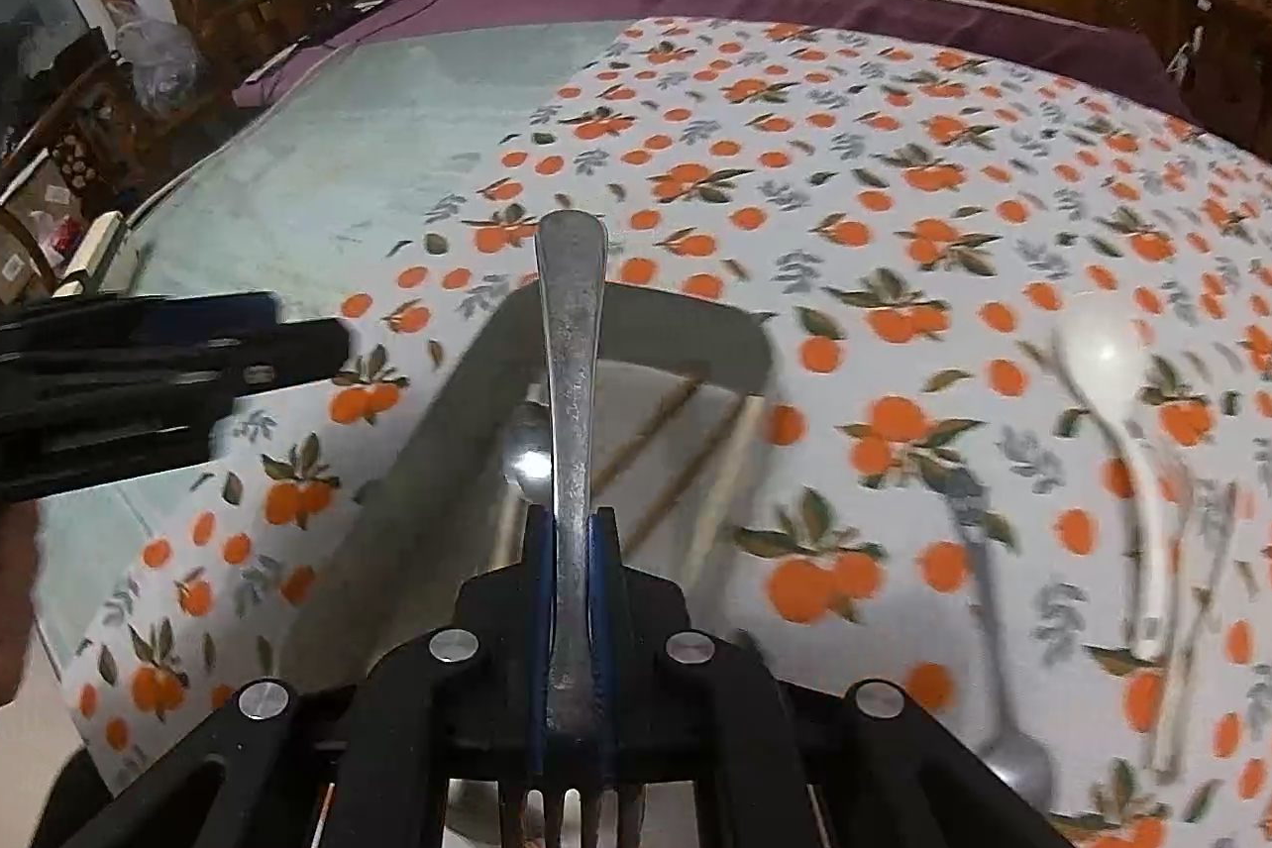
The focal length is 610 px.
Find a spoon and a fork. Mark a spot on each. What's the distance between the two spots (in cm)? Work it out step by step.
Spoon: pixel (524, 453), depth ≈ 27.3 cm
Fork: pixel (570, 343), depth ≈ 14.3 cm
Difference across the image ≈ 4.7 cm
Depth difference = 27.3 − 14.3 = 13.0 cm
Distance = √(difference across the image² + depth difference²) = √(4.7² + 13.0²) = 13.8 cm
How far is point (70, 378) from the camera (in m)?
0.10
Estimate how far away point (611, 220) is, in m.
0.37
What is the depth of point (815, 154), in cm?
36.8
